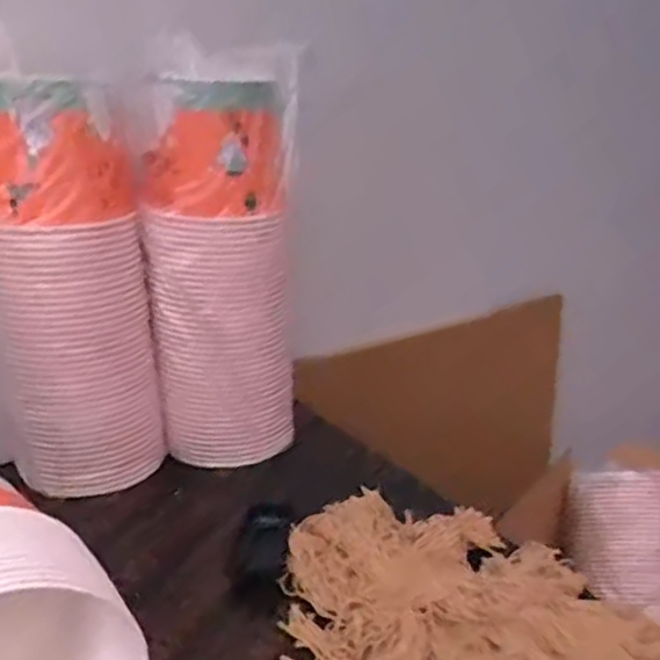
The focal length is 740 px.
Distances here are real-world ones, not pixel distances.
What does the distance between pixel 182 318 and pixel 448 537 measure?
376mm

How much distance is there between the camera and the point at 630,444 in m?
1.16

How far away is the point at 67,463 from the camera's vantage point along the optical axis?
0.84 meters

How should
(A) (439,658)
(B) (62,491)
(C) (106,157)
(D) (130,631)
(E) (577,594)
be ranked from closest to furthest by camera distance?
(D) (130,631) < (A) (439,658) < (E) (577,594) < (C) (106,157) < (B) (62,491)

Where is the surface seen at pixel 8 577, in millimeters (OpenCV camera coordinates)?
(-206, 158, 469)

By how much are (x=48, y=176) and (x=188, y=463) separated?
1.197 feet

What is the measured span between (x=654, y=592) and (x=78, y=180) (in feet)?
3.19

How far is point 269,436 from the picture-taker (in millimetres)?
908

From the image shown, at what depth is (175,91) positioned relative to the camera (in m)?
0.78

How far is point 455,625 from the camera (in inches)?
22.60

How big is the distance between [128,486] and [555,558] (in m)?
0.49

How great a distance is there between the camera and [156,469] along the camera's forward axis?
2.919ft

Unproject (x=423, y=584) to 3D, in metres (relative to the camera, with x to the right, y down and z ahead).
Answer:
(0.078, 0.211, 0.596)

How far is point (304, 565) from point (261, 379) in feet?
0.86

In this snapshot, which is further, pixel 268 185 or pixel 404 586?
pixel 268 185

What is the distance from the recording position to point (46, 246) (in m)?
0.74

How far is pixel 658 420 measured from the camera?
3.735ft

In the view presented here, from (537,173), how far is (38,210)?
536 millimetres

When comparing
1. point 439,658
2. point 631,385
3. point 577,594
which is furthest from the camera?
point 631,385

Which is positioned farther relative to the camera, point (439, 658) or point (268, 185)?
point (268, 185)

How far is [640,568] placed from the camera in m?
1.08

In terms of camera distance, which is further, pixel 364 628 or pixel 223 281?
pixel 223 281

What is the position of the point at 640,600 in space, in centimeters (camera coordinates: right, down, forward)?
(47.4, 41.1, 108.2)
